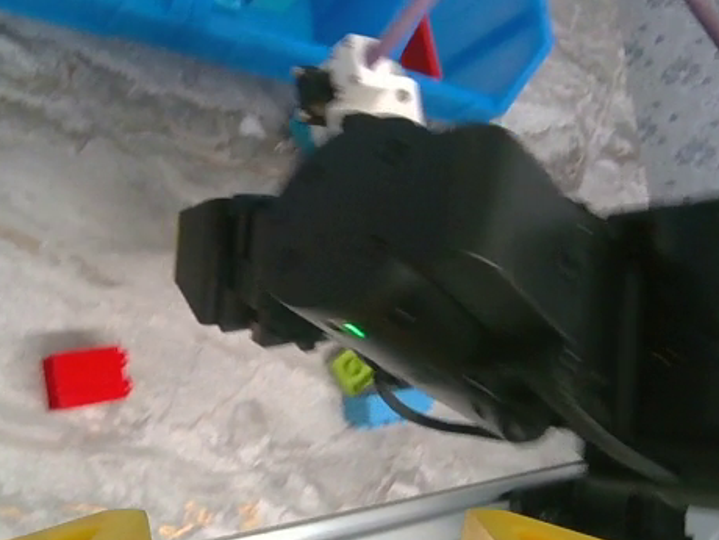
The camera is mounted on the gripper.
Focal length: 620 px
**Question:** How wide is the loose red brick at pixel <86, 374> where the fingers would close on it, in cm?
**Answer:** 3.0

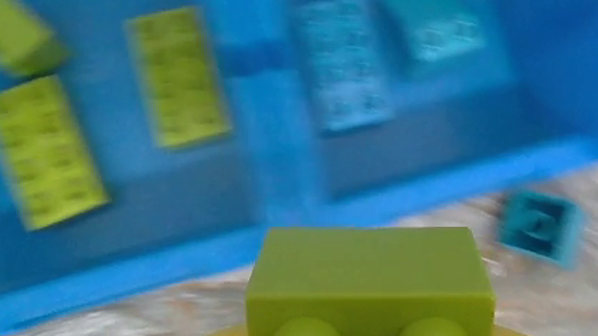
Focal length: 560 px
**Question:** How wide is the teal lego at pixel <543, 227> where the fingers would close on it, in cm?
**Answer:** 4.2

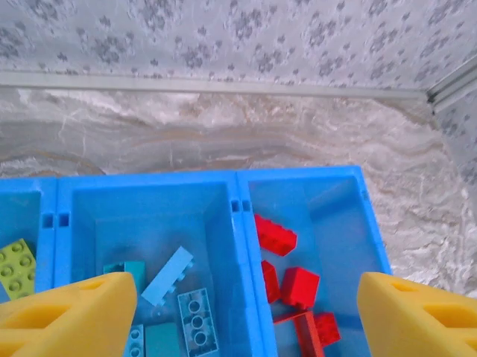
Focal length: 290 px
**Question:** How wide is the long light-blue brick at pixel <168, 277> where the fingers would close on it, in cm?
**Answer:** 1.9

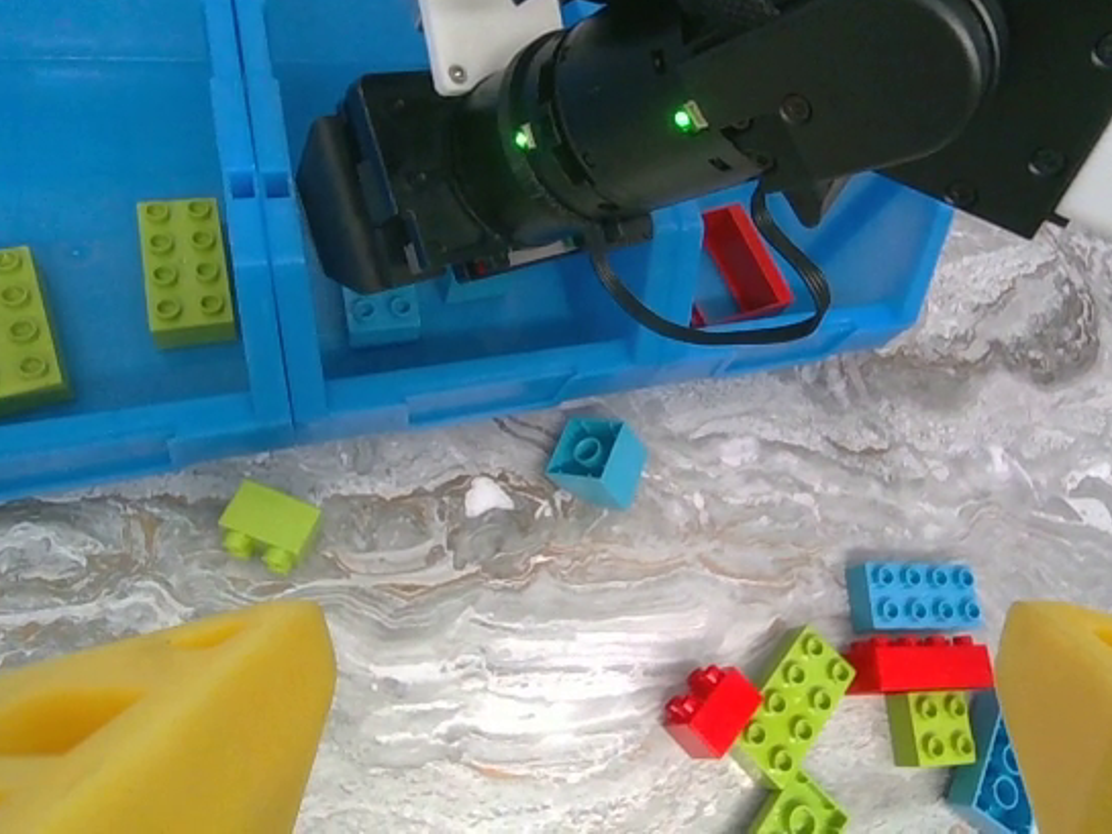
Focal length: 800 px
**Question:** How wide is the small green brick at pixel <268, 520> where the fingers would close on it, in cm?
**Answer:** 3.4

